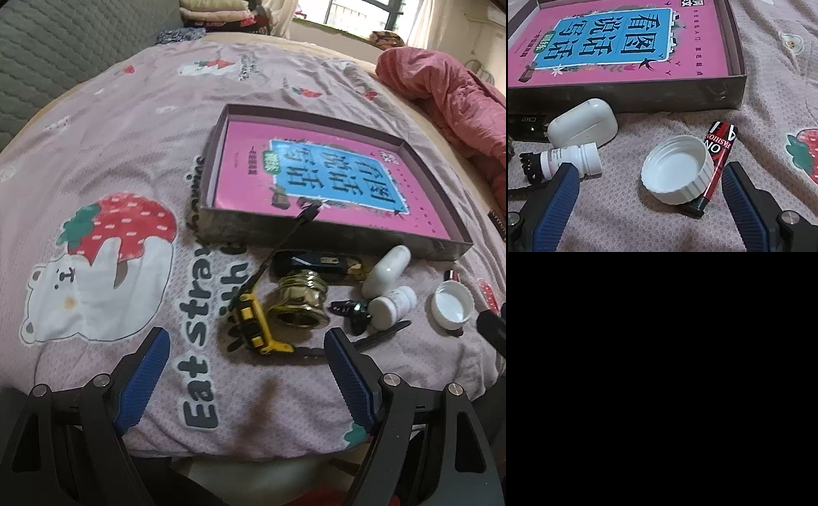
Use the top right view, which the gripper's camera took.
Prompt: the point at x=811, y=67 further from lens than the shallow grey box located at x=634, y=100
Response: Yes.

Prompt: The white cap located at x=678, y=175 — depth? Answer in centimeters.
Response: Somewhere near 17.8 cm.

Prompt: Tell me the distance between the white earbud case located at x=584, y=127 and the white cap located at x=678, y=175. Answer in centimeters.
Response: About 8.4 cm.

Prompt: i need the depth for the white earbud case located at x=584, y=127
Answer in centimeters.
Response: Close to 20.1 cm.

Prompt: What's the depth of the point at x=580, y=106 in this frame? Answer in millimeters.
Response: It's roughly 202 mm from the lens.

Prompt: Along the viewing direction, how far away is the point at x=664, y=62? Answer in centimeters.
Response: About 25.2 cm.

